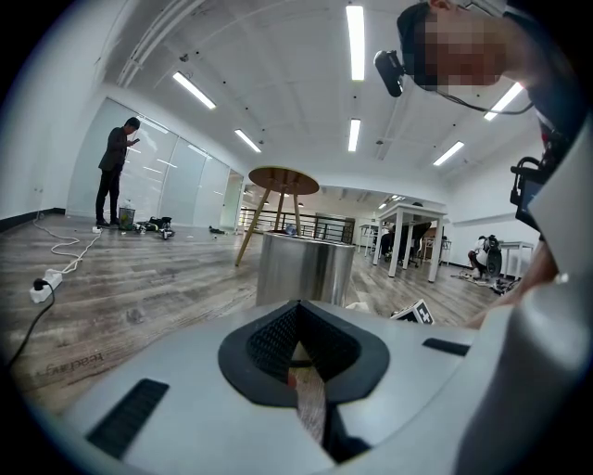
Estimate the real-world distance between point (x=281, y=177) and point (x=175, y=246).
approx. 1.13 m
Work out which of the bin seen at (x=301, y=270) and point (x=309, y=182) is closer to the camera.
the bin seen at (x=301, y=270)
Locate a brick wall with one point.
brick wall not visible
